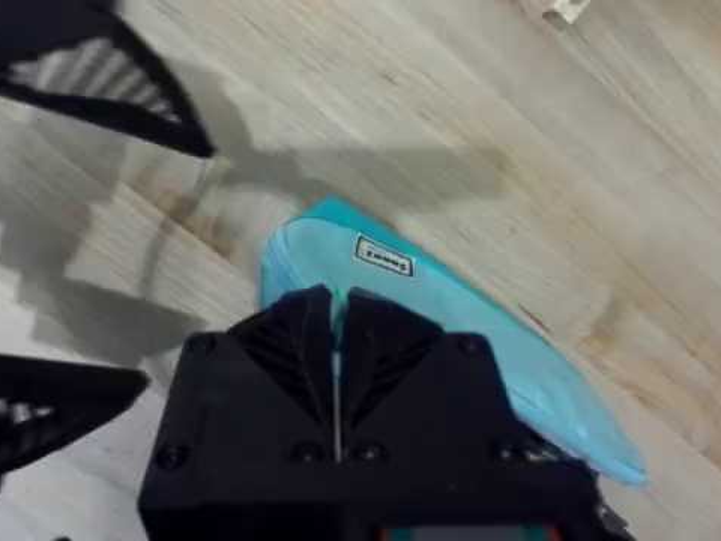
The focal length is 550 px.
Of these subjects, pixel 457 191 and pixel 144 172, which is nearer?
pixel 144 172

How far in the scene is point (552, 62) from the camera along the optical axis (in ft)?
1.11

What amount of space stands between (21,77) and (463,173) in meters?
0.24

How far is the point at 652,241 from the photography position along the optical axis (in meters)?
0.36

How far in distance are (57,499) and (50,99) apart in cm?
27.0

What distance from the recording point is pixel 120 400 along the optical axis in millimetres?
216

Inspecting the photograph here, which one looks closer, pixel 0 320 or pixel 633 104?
pixel 0 320

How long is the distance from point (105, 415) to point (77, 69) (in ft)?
0.42

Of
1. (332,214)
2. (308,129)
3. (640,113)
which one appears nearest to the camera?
(332,214)

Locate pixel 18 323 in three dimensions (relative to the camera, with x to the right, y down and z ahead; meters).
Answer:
(-0.204, 0.032, 0.318)

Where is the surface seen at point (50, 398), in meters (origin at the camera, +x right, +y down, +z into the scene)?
(-0.115, 0.048, 0.198)

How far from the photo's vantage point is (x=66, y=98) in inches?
6.79

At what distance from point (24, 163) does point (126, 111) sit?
167 millimetres

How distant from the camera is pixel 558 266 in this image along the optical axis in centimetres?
35.4

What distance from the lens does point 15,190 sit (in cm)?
30.9

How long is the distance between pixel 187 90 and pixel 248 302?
0.427 feet

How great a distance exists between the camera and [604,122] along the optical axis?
13.64 inches

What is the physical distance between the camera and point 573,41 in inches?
13.31

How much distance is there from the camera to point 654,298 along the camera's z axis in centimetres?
36.4

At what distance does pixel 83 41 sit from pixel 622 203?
1.036 feet

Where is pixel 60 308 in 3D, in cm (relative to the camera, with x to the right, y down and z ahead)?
(-17.9, 2.3, 32.0)

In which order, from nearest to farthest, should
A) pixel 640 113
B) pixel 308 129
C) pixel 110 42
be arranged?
pixel 110 42
pixel 308 129
pixel 640 113

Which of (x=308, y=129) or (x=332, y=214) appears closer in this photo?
(x=332, y=214)
